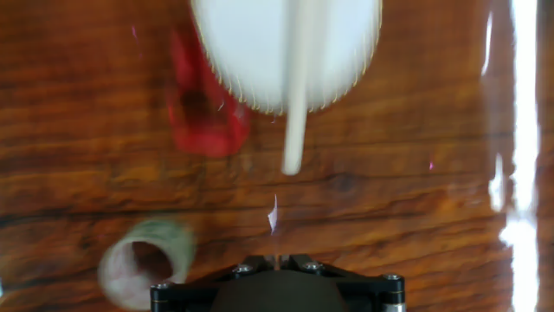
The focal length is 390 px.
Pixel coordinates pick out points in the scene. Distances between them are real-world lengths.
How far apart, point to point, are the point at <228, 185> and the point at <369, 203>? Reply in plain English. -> Roughly 11.7 cm in a straight line.
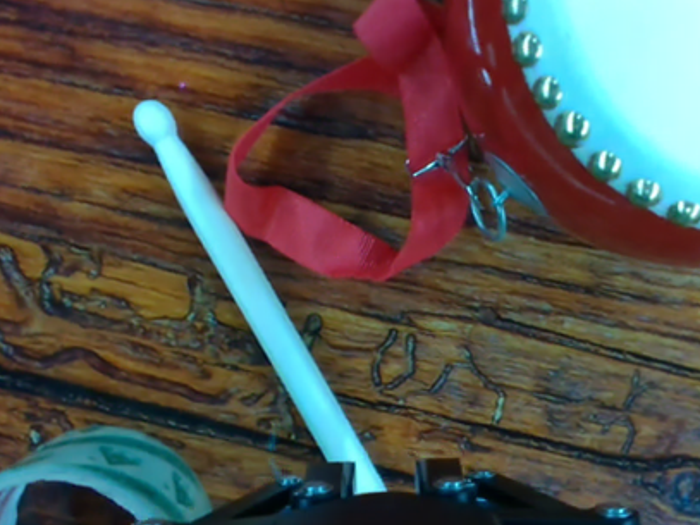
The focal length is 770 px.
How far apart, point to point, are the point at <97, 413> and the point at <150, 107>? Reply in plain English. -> Roughly 12.7 cm in a straight line.
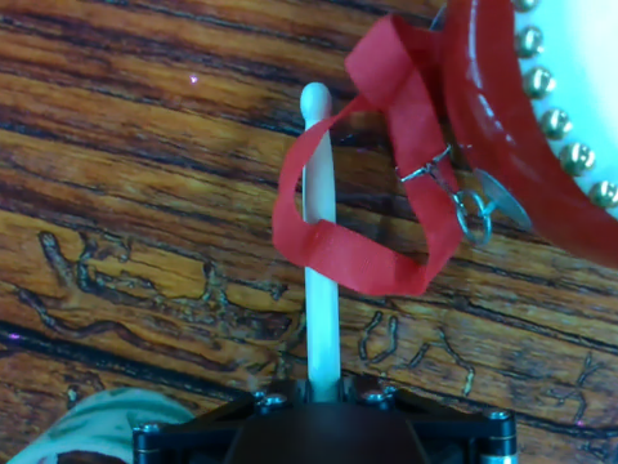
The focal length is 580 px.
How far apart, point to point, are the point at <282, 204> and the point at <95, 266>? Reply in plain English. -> Roughly 9.7 cm in a straight line.
